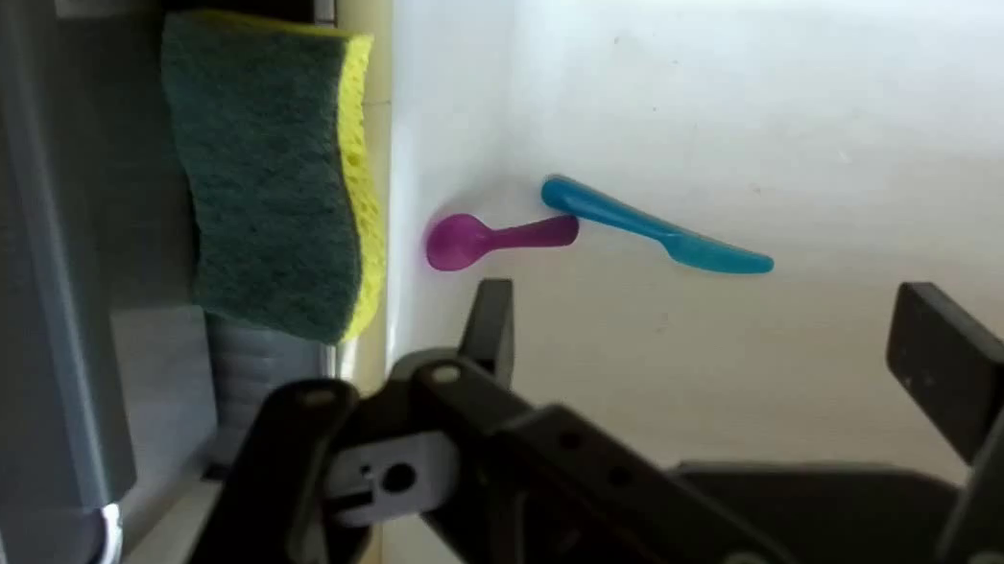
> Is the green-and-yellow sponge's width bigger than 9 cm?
no
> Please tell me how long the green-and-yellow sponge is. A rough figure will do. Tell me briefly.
11 cm end to end.
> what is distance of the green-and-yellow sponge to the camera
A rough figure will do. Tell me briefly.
Maybe 25 cm.
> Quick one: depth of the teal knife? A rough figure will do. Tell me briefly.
Close to 50 cm.
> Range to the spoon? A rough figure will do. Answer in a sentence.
The depth is 44 cm.
